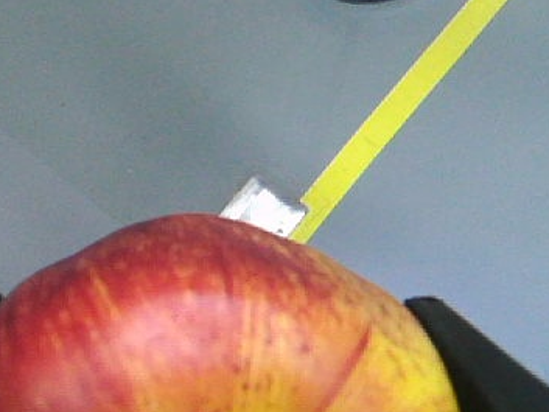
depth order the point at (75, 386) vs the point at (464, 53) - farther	the point at (464, 53)
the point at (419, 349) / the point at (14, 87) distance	1550 mm
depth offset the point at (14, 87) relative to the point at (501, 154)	339 mm
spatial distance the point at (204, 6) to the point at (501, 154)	646 mm
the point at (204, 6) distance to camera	1493 mm
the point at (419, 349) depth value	105 mm
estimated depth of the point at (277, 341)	95 mm
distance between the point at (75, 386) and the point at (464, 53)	1273 mm
